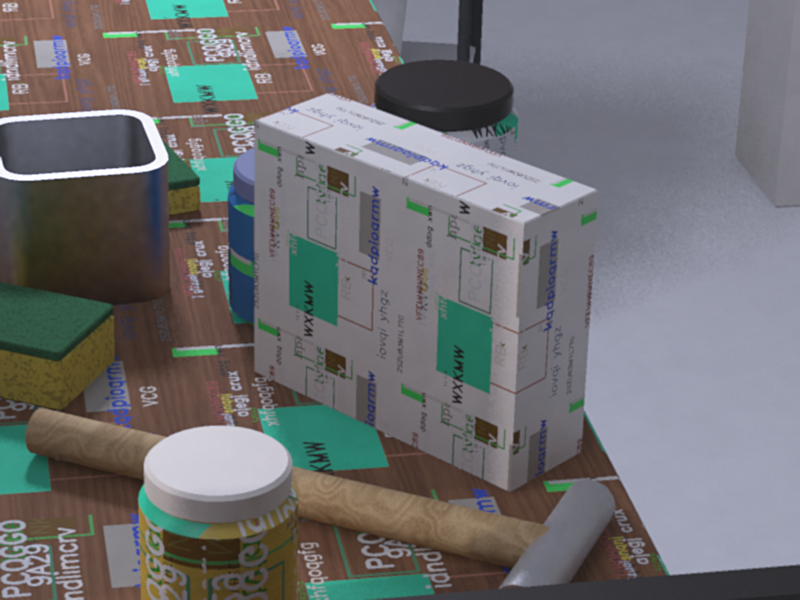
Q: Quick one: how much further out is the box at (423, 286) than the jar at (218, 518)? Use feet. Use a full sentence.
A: Behind the jar at (218, 518), at a greater camera distance, sits the box at (423, 286), by 0.6 ft.
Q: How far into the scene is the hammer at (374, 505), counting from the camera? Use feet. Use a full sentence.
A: The hammer at (374, 505) appears at a camera distance of 4.1 ft.
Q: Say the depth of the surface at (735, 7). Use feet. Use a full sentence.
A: The camera depth at the surface at (735, 7) is 14.8 ft.
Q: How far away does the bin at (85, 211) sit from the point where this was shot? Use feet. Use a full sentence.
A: The camera sees the bin at (85, 211) at a depth of 4.8 ft.
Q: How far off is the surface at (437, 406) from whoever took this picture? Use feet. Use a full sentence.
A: The surface at (437, 406) has a depth from the camera of 4.3 ft.
